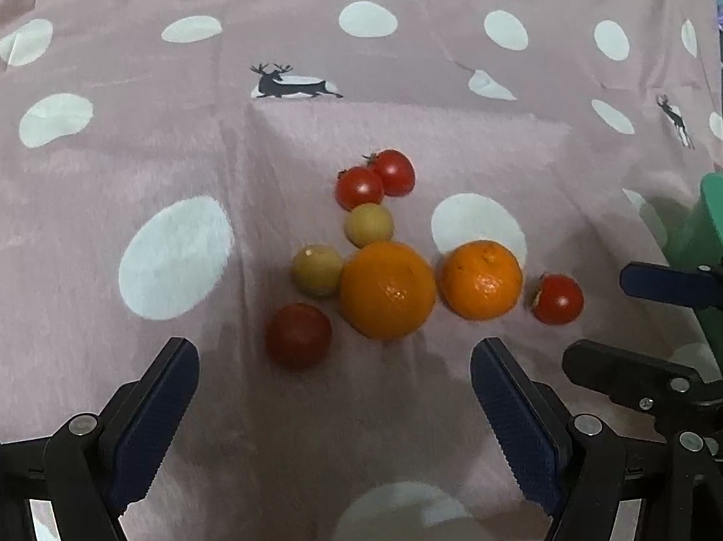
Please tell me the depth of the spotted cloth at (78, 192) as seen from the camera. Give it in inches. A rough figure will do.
The distance from the camera to the spotted cloth at (78, 192) is 9 in.

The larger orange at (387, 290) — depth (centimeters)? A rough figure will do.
The z-distance from the camera to the larger orange at (387, 290) is 17 cm.

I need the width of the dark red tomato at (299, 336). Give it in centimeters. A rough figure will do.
Edge to edge, the dark red tomato at (299, 336) spans 3 cm.

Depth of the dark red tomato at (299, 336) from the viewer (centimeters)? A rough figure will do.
The range from the camera to the dark red tomato at (299, 336) is 17 cm.

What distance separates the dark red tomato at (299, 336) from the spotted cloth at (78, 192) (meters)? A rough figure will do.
The 3D distance between the dark red tomato at (299, 336) and the spotted cloth at (78, 192) comes to 0.17 m.

